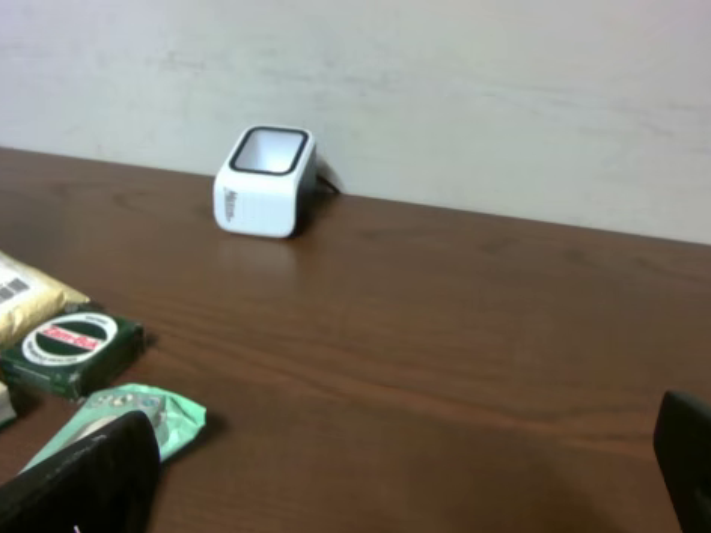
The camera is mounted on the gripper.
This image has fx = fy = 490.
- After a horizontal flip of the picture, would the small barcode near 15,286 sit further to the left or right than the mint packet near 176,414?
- right
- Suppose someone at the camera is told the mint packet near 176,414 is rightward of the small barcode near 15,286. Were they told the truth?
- yes
